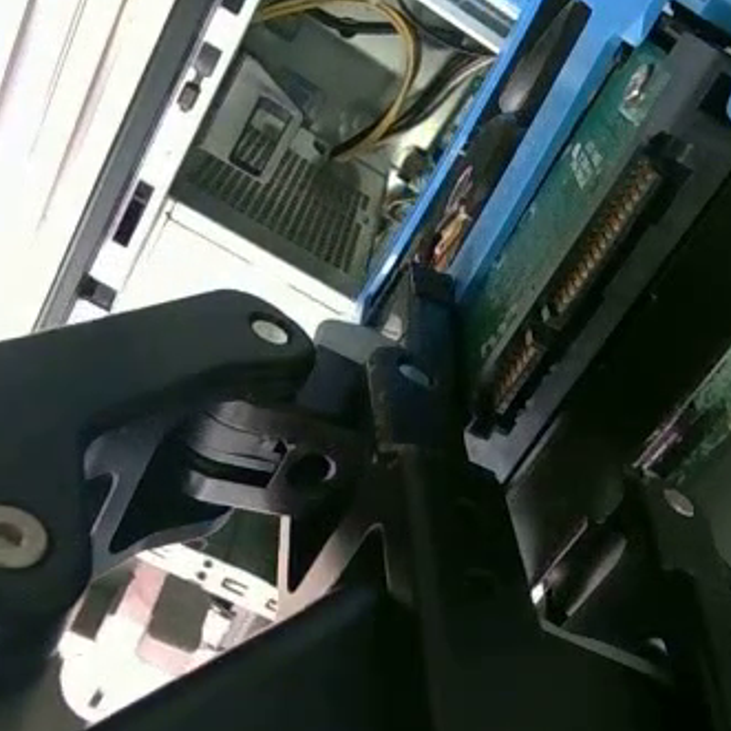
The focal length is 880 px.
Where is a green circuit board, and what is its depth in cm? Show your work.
Pixel: (581, 182)
Edges: (475, 379), (665, 73)
Size in pixels = √((665 - 475)² + (379 - 73)²) = 360 px
Physical size ≈ 5.0 cm
Distance from the camera = focal length × physical size / size in pixels = 880 × 5.0 / 360 = 12.2 cm
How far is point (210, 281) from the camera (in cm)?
33.1
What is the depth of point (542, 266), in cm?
13.0
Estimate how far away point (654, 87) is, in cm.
11.8
